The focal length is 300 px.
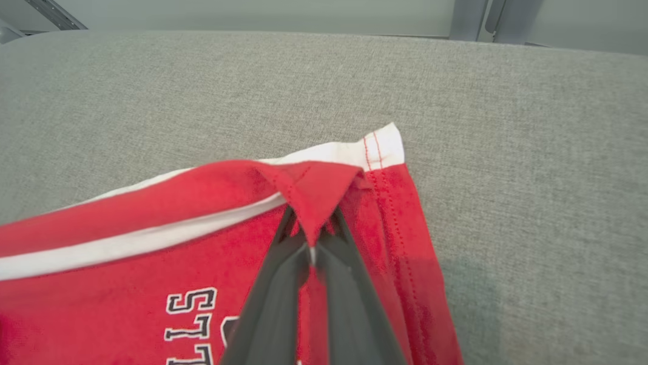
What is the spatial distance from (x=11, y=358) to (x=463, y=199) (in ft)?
0.785

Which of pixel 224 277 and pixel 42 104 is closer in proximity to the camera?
pixel 224 277

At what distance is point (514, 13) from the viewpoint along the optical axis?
0.418 m

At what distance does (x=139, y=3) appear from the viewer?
1.919 feet

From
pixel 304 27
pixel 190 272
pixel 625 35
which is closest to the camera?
pixel 190 272

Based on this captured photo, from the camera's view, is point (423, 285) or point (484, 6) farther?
point (484, 6)

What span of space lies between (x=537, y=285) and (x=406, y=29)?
0.470m

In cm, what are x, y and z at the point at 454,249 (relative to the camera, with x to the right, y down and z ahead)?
(5.5, 2.8, 13.1)

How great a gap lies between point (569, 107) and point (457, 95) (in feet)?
0.169

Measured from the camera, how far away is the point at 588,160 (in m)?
0.138

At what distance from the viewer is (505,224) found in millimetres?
132

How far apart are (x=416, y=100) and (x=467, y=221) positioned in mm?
72

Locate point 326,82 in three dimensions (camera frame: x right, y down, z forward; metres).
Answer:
(0.001, -0.063, 0.187)

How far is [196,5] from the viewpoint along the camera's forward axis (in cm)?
55.3

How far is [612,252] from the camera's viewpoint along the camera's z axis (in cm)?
12.1

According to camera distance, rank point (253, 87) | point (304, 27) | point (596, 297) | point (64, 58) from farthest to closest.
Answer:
1. point (304, 27)
2. point (64, 58)
3. point (253, 87)
4. point (596, 297)

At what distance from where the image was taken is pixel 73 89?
23.5cm

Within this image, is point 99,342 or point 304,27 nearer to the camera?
point 99,342

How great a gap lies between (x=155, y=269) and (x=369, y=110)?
14.1 centimetres

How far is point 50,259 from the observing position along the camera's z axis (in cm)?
14.7

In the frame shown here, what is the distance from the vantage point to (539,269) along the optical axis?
123 mm

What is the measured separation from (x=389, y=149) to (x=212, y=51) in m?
0.164

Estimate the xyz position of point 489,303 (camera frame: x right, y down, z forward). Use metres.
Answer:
(0.064, 0.047, 0.121)
